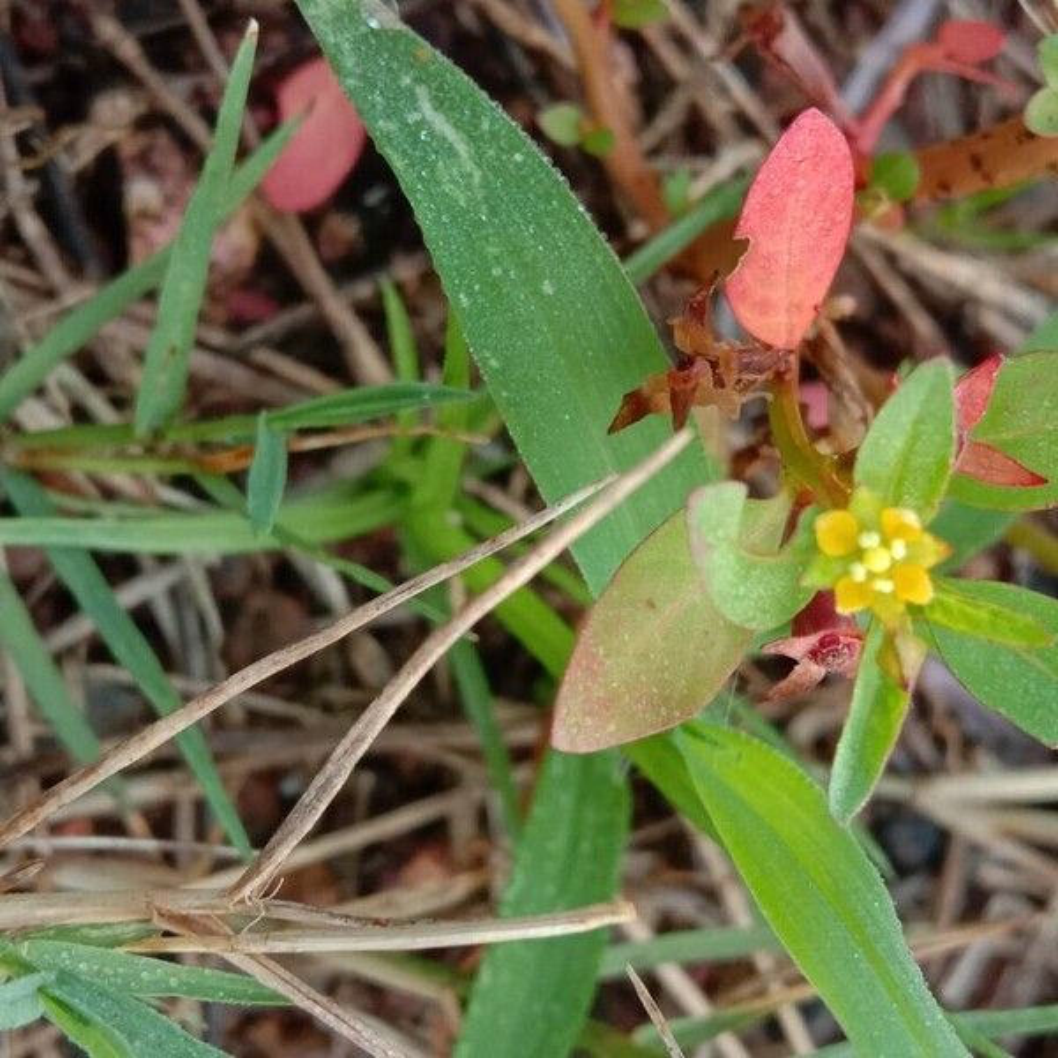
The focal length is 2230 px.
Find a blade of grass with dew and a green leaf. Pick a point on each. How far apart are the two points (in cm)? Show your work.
Blade of grass with dew: pixel (554, 424), depth ≈ 14.3 cm
Green leaf: pixel (193, 256), depth ≈ 15.3 cm
Offset in the image plane ≈ 2.7 cm
Depth offset = 15.3 − 14.3 = 1.0 cm
Distance = √(offset in the image plane² + depth offset²) = √(2.7² + 1.0²) = 2.9 cm
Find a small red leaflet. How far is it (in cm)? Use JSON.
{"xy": [794, 231], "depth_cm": 13.3}
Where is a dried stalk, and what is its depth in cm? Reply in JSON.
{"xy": [429, 660], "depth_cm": 12.6}
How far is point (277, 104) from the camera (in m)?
0.187
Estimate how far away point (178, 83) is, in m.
0.187
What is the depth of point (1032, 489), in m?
0.139
